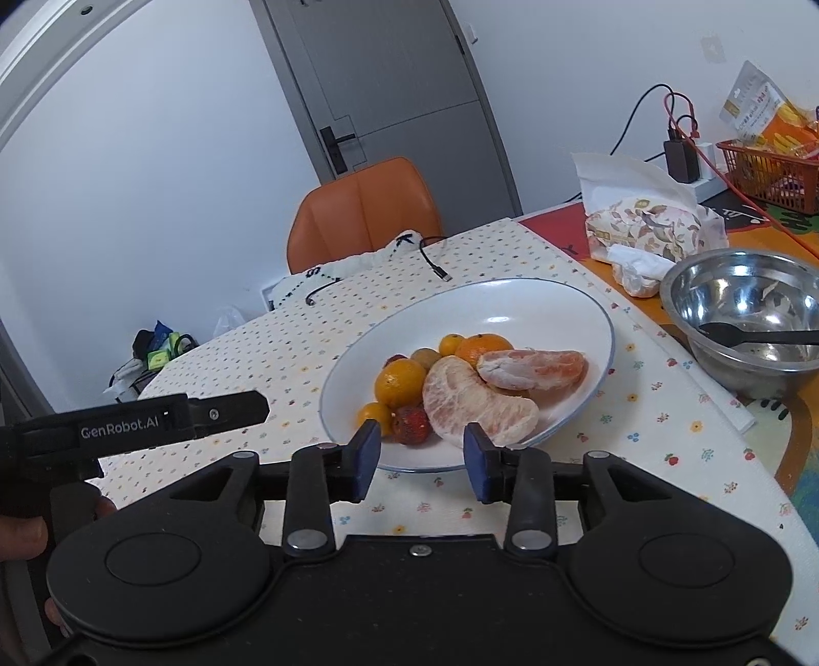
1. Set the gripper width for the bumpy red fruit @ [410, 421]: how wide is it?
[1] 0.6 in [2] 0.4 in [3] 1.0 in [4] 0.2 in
3
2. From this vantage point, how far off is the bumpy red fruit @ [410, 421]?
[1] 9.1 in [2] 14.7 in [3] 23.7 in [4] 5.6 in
1
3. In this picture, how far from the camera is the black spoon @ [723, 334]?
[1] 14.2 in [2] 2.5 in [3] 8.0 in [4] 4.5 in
3
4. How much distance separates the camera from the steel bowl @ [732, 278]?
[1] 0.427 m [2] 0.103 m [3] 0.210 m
3
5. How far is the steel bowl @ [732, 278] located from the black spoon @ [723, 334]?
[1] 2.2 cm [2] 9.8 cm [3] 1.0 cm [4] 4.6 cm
4
